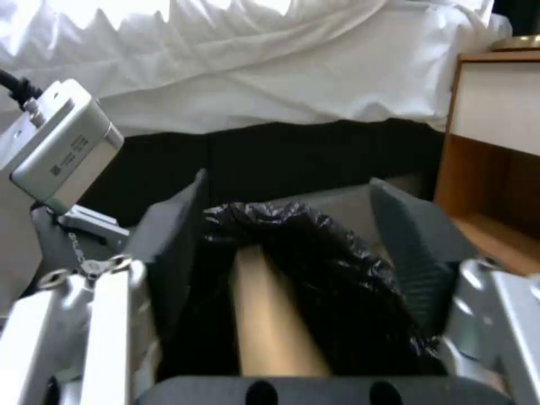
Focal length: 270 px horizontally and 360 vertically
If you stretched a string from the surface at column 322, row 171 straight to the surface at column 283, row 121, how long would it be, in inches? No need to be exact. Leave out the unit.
6
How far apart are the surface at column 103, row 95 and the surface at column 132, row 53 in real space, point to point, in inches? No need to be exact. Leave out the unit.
3
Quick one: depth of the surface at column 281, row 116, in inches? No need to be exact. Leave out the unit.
22
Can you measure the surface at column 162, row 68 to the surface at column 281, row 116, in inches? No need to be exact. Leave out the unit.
9
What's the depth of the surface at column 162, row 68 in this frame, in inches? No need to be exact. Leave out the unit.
16
